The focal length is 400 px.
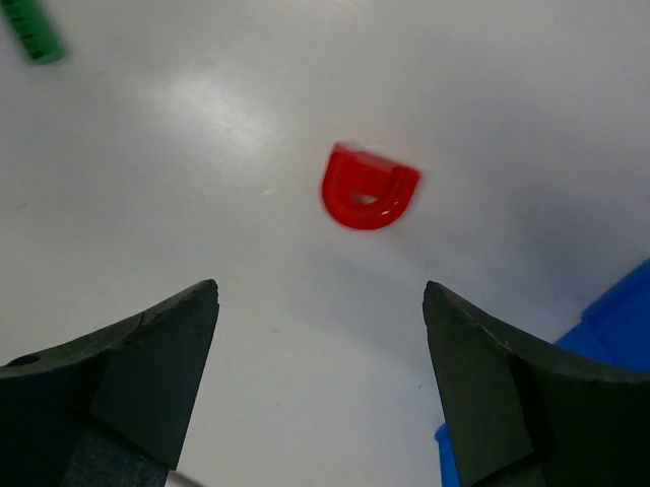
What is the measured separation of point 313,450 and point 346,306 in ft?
0.470

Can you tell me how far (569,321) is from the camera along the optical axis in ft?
0.788

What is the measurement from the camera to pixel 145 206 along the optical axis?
25.5 centimetres

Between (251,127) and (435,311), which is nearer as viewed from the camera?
(435,311)

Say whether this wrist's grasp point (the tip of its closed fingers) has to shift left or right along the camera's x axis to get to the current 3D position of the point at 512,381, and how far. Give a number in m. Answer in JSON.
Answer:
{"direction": "right", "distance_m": 0.039}

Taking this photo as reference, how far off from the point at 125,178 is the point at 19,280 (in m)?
0.136

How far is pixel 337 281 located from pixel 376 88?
117 mm

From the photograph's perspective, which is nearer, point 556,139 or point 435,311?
point 435,311

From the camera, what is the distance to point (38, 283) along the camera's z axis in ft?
0.975

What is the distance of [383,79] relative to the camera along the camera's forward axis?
20.3 centimetres

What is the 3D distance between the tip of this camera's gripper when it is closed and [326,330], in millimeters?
129

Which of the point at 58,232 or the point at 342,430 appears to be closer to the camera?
the point at 58,232

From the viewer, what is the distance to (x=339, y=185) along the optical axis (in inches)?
8.58

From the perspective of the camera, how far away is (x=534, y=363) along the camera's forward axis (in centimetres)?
7.4

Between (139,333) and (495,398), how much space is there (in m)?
0.082

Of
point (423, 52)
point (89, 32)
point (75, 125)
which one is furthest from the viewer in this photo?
point (75, 125)

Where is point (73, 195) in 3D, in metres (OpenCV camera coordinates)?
(-0.171, -0.031, 0.261)

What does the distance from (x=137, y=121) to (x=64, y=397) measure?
205 millimetres

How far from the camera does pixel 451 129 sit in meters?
0.208

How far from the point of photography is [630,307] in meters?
0.211

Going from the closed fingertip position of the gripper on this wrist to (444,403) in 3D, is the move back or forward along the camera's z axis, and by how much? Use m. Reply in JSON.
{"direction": "back", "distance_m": 0.028}

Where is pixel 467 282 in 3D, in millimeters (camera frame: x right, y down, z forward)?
(82, 25, 241)

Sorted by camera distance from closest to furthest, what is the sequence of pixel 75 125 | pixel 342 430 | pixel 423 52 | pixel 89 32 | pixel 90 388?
pixel 90 388 → pixel 423 52 → pixel 89 32 → pixel 75 125 → pixel 342 430

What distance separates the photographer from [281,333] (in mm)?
279

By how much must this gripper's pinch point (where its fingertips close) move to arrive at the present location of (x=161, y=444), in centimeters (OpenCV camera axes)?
(-4.0, 3.5, -4.5)

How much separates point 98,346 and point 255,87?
168mm

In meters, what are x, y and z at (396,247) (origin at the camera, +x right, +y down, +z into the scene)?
(0.038, 0.003, 0.239)
